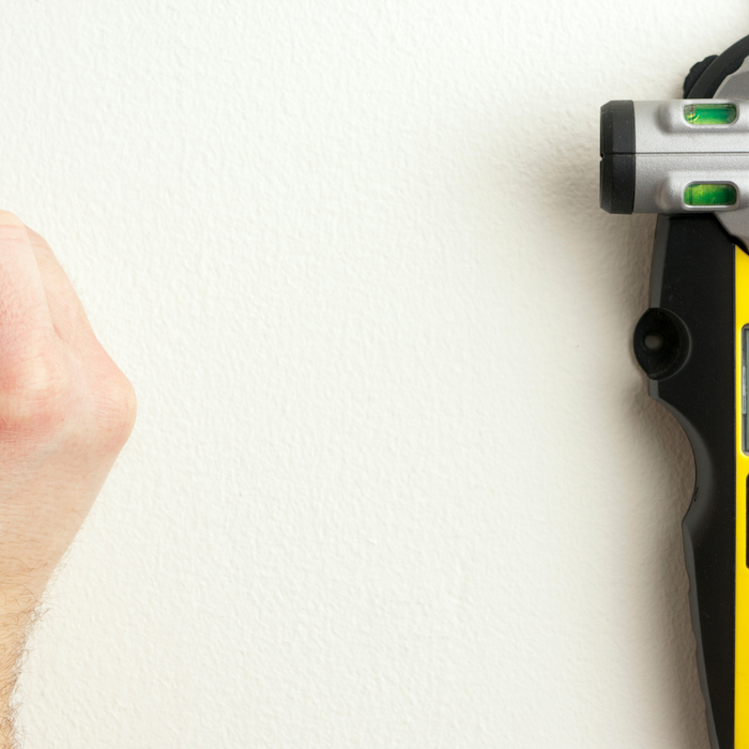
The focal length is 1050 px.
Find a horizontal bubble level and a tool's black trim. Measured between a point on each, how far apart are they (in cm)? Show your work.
Horizontal bubble level: at (709, 113), depth: about 35.1 cm
Tool's black trim: at (617, 156), depth: about 35.1 cm
Difference in the image plane: about 3.4 cm
Depth difference = 35.1 - 35.1 = 0.0 cm
Distance = sqrt(difference in the image plane^2 + depth difference^2) = sqrt(3.4^2 + 0.0^2) = 3.4 cm
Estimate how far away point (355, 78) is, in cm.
38.5
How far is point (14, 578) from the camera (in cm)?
34.4
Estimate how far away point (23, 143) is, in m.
0.386
